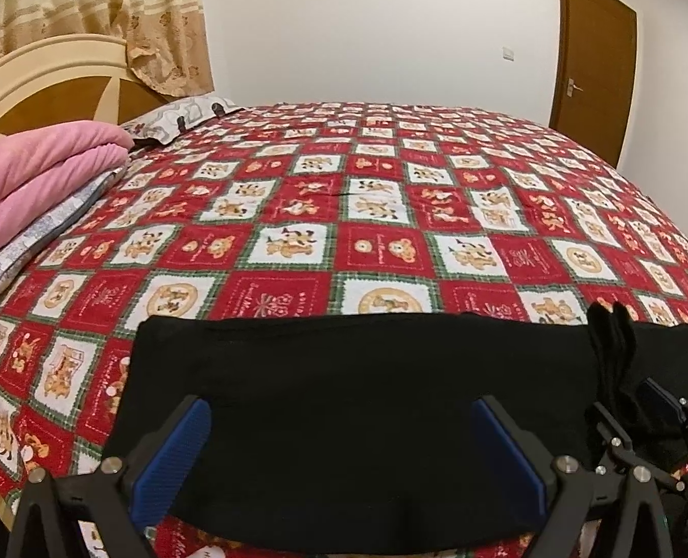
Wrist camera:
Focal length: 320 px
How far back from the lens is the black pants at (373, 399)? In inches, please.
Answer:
It's roughly 6.9 in from the lens.
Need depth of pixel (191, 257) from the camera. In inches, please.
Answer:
Somewhere near 12.2 in.
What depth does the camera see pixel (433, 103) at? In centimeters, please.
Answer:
Pixel (433, 103) sits about 195.9 cm away.
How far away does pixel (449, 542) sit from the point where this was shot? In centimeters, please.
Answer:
It's roughly 10.9 cm from the lens.
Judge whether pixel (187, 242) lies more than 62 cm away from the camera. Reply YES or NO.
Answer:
NO.
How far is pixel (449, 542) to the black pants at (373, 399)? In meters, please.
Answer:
0.097 m
